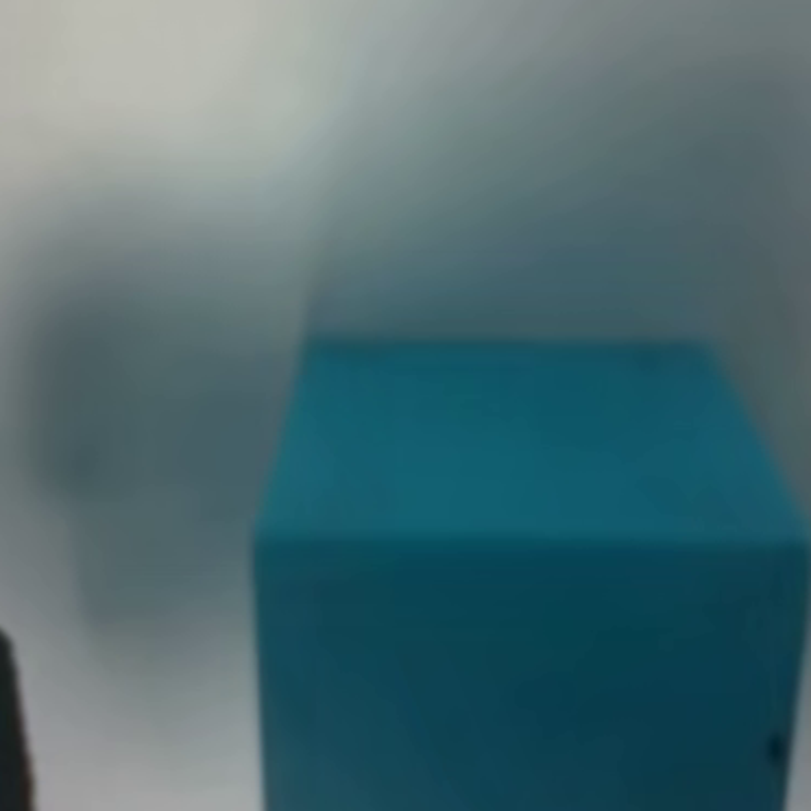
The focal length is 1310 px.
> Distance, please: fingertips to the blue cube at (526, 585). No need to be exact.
~3 cm
